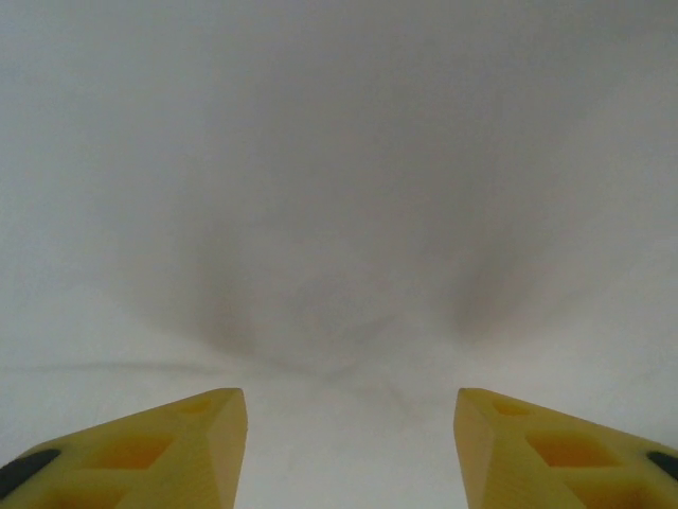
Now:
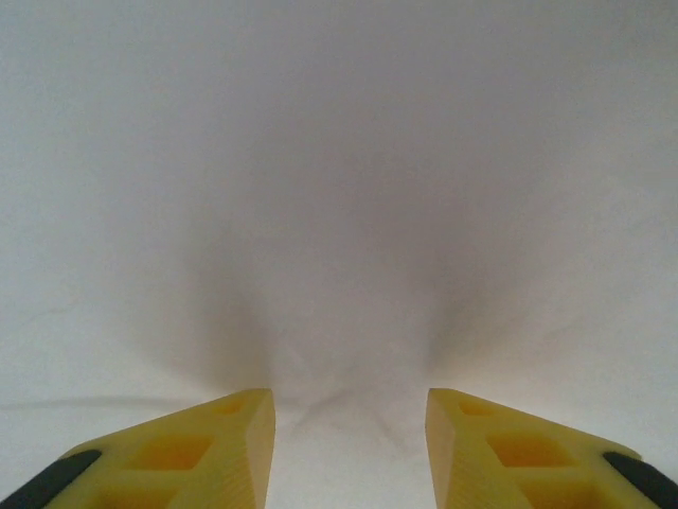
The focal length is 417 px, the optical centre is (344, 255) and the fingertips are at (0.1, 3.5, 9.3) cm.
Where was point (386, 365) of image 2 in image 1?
[401, 335]
